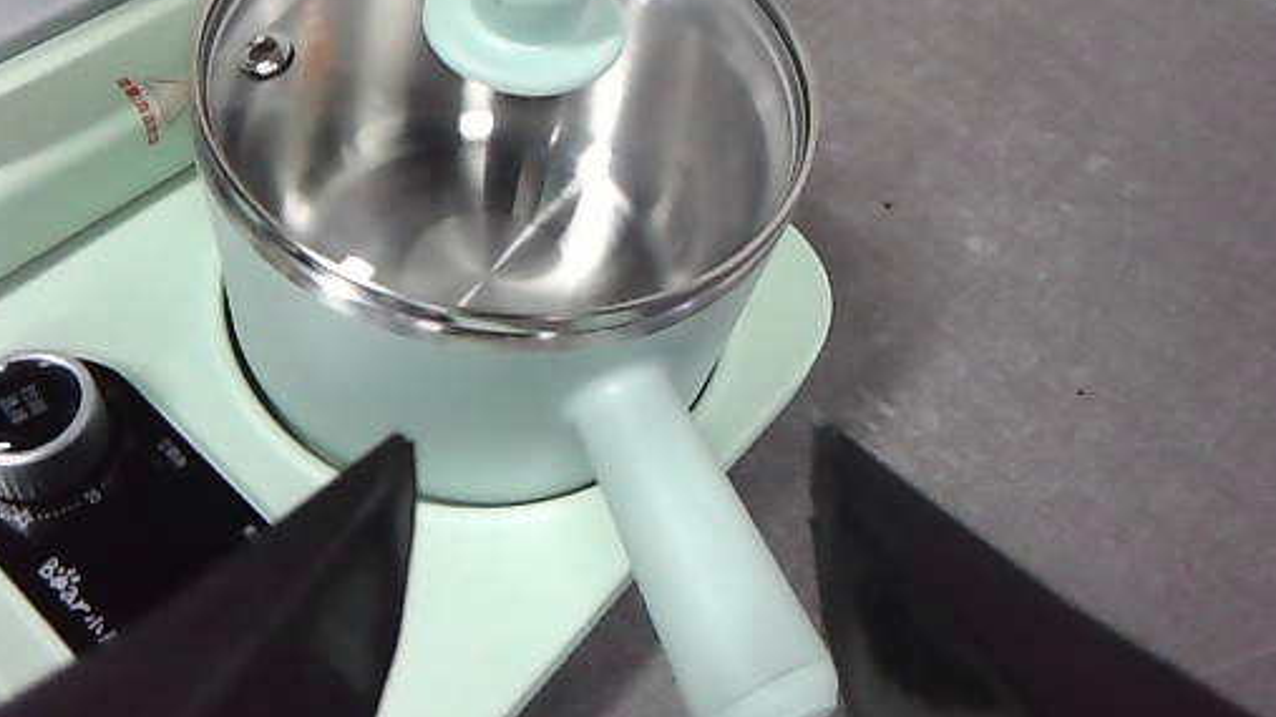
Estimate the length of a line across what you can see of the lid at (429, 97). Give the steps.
Physical span ≈ 15.4 cm
Endpoints: (194, 84), (812, 120)
Span in the image = √((812 − 194)² + (120 − 84)²) = 619 px
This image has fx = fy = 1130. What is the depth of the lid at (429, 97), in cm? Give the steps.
Depth = focal length × physical span ÷ span in the image = 1130 × 15.4 ÷ 619 = 28.1 cm
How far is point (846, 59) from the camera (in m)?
0.541
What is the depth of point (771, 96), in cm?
30.4
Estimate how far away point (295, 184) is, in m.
0.305
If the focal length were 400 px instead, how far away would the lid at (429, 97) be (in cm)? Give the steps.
Depth = focal length × physical span ÷ span in the image = 400 × 15.4 ÷ 619 = 10.0 cm
